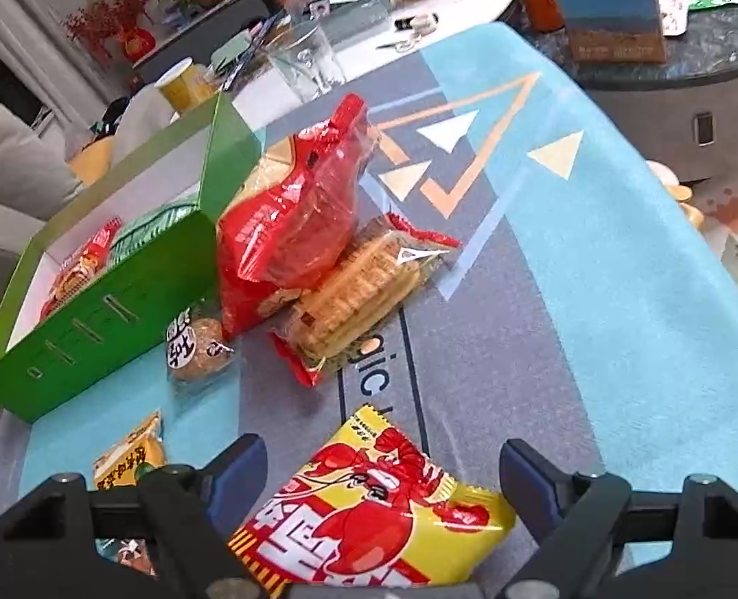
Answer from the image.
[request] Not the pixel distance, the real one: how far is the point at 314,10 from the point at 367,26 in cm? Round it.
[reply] The segment joining the point at 314,10 and the point at 367,26 has a length of 12 centimeters.
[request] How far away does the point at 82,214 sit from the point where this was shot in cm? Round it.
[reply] The range from the camera to the point at 82,214 is 46 centimeters.
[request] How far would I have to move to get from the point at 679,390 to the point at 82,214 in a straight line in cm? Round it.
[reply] Going straight from the point at 679,390 to the point at 82,214 covers 52 centimeters.
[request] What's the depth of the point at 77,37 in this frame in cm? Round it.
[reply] Seen from the camera, the point at 77,37 lies at a depth of 191 centimeters.
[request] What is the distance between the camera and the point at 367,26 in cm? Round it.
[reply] The camera sees the point at 367,26 at a depth of 78 centimeters.
